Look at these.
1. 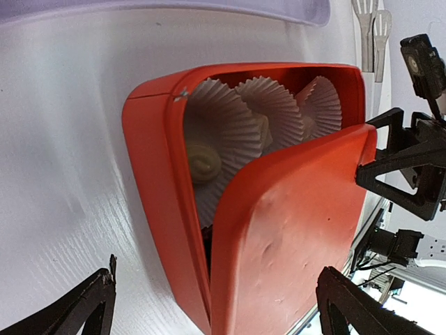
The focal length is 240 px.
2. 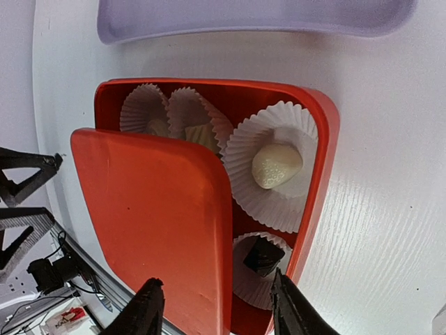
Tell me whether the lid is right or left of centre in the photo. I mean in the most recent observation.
left

